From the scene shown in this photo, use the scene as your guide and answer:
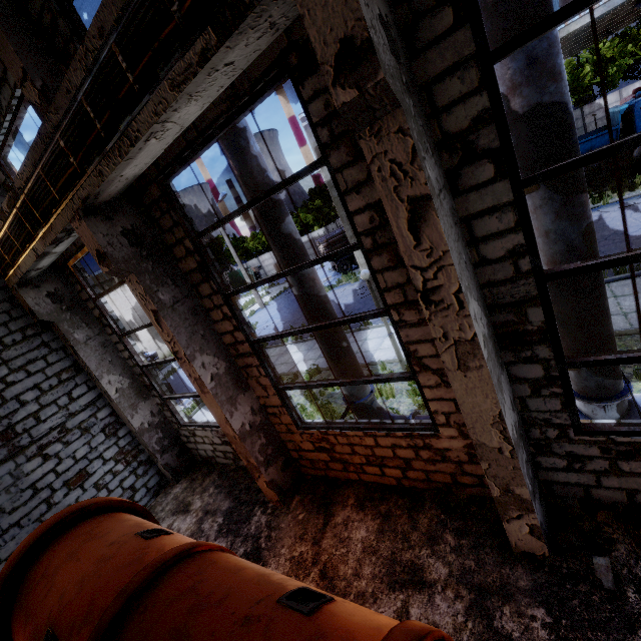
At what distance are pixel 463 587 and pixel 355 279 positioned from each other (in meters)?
20.5

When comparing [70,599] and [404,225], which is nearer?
[404,225]

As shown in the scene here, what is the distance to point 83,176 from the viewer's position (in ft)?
14.1

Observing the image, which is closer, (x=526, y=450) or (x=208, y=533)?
(x=526, y=450)

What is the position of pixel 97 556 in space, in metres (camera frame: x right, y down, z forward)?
(-3.08, 3.26, 4.43)

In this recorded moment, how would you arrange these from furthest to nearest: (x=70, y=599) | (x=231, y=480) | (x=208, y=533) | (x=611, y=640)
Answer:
1. (x=231, y=480)
2. (x=208, y=533)
3. (x=70, y=599)
4. (x=611, y=640)

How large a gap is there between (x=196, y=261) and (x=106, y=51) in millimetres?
2863

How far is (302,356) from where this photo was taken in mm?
15078

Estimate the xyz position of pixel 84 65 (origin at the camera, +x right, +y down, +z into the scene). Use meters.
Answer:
(-2.49, -2.69, 3.38)

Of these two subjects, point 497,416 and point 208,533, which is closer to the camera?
point 497,416

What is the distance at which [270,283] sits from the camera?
44594 millimetres

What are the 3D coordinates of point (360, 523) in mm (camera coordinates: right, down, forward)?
(686, 3515, 5555)

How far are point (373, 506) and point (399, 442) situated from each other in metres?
1.43

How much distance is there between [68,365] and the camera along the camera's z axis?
8.06 metres

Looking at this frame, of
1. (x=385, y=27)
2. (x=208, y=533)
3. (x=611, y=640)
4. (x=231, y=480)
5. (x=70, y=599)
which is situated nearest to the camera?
(x=385, y=27)

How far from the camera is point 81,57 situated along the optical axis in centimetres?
335

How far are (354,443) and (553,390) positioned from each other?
333cm

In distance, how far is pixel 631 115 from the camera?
767 inches

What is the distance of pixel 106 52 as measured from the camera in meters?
3.20

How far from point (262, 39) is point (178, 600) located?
542cm

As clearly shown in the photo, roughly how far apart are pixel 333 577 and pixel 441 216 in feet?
17.9

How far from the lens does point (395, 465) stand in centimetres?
564

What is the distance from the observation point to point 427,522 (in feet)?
16.5
